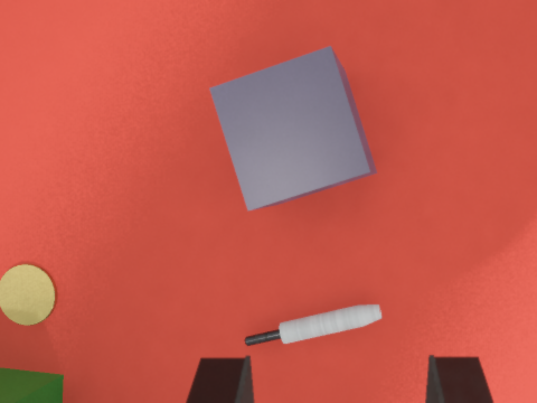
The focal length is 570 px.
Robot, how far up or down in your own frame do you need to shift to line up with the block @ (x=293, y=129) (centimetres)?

3.6 centimetres up

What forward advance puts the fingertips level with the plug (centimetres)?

6.8 centimetres

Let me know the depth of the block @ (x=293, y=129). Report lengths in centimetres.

16.4 centimetres

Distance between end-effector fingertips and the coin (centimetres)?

15.2 centimetres

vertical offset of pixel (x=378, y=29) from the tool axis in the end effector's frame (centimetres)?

5.8 centimetres up

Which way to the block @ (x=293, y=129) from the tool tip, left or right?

left

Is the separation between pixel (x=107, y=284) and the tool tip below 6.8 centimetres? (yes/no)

no

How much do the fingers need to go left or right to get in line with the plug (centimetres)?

0.7 centimetres left

